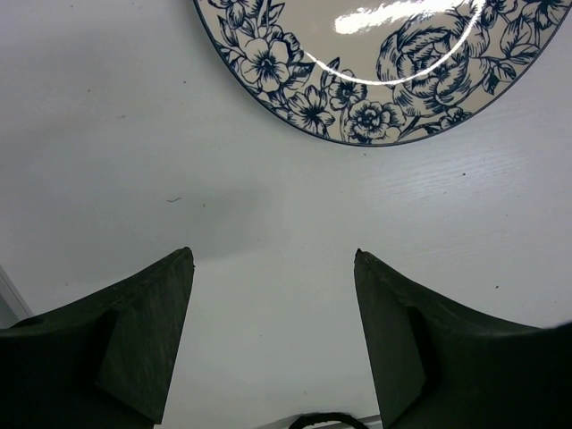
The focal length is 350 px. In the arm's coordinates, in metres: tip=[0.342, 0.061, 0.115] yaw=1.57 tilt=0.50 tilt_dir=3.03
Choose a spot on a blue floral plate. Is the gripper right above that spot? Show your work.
Blue floral plate: pixel (358, 71)
Going straight down, the gripper lands at: (269, 185)
Error right in the picture ~ 0.056 m
Error up in the picture ~ 0.074 m
Picture right, in the arm's axes = (cos(yaw), sin(yaw)) = (cos(1.57), sin(1.57)) = (0.001, 1.000)
Picture up, in the arm's axes = (-sin(yaw), cos(yaw)) = (-1.000, 0.001)
Move = error right * picture right + error up * picture up = 0.056 * (0.001, 1.000) + 0.074 * (-1.000, 0.001) = (-0.074, 0.056) m
Goal = tip + move = (0.342, 0.061) + (-0.074, 0.056) = (0.268, 0.117) m
Length of the move = sqrt((-0.074)**2 + 0.056**2) = 0.093 m
Lined up (within 0.02 m)? 0.093 >= 0.02, so no
